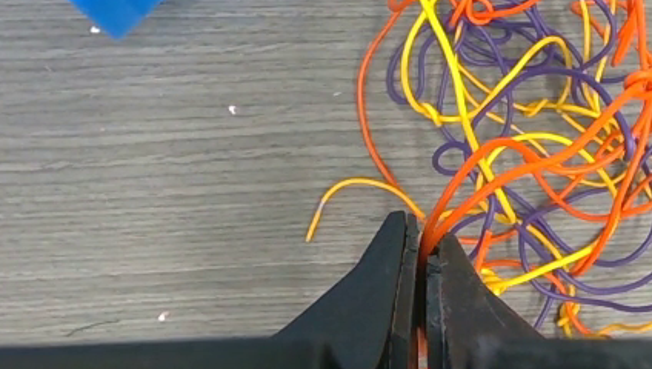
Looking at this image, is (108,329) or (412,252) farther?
(108,329)

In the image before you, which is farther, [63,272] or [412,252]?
[63,272]

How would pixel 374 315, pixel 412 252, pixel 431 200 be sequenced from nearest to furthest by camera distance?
1. pixel 374 315
2. pixel 412 252
3. pixel 431 200

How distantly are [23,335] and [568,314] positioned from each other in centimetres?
18.0

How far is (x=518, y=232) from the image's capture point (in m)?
0.218

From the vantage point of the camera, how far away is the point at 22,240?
0.239m

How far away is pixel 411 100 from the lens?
216 mm

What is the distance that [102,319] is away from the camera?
23.4 cm

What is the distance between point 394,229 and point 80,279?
0.138m

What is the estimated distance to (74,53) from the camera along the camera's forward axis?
246 millimetres

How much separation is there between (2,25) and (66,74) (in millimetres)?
29

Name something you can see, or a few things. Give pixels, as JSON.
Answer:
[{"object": "orange strand", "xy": [469, 196]}, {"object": "cables", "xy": [555, 100]}]

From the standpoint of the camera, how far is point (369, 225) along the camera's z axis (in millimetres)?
230

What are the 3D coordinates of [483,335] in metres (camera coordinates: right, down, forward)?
(0.020, 0.019, 0.082)

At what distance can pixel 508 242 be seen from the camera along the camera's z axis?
0.733 feet

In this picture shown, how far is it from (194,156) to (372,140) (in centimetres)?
6.1

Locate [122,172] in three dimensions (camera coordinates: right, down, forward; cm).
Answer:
(-6.7, -0.4, 23.9)

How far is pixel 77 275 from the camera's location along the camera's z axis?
236 mm
